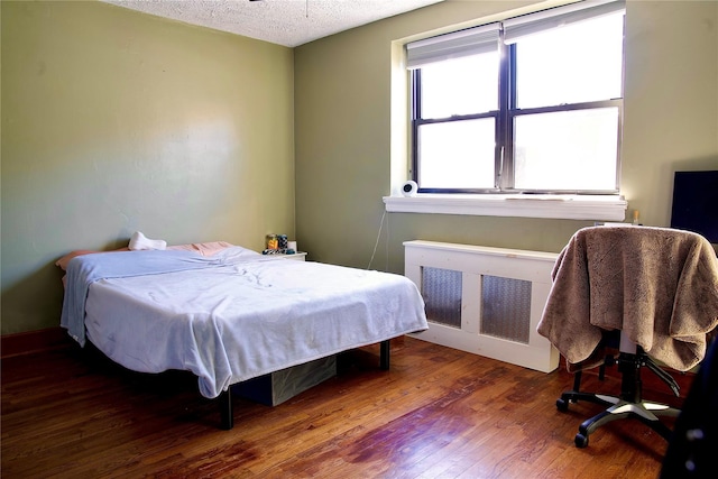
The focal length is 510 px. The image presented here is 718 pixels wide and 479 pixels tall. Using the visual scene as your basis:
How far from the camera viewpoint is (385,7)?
3854 millimetres

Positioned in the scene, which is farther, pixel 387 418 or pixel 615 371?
pixel 615 371

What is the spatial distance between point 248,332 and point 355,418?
0.68m

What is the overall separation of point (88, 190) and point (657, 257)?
3633mm

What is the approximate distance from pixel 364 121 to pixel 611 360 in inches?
108

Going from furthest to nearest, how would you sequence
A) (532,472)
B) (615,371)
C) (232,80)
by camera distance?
(232,80)
(615,371)
(532,472)

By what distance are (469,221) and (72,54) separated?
10.1ft

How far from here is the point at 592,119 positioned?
3.27 m

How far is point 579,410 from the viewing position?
260 centimetres

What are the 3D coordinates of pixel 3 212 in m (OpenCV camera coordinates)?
(-2.36, -0.18, 3.37)

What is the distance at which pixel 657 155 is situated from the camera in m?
2.84

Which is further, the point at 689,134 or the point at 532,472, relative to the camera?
the point at 689,134

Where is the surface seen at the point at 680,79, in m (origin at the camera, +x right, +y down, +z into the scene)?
(1.74, -0.87, 2.75)

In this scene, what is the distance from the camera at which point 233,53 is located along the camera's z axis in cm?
448

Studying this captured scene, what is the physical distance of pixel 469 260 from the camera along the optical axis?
3.47 m

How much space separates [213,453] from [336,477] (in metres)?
0.56

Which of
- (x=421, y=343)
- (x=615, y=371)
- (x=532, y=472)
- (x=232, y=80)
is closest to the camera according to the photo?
(x=532, y=472)

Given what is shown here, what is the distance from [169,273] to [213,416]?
1.32 metres

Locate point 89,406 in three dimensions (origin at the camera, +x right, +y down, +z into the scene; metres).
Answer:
(-1.40, 0.87, 2.63)

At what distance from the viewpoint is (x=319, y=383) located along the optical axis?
293cm

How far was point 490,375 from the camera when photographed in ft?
10.1

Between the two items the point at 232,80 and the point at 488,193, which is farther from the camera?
the point at 232,80

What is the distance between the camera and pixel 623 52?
9.95 feet
